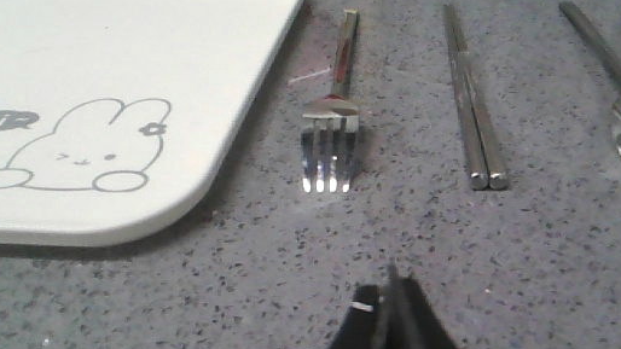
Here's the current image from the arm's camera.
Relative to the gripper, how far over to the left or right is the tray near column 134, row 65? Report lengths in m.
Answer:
left 0.132 meters
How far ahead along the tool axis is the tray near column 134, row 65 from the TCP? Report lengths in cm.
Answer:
21.3 centimeters
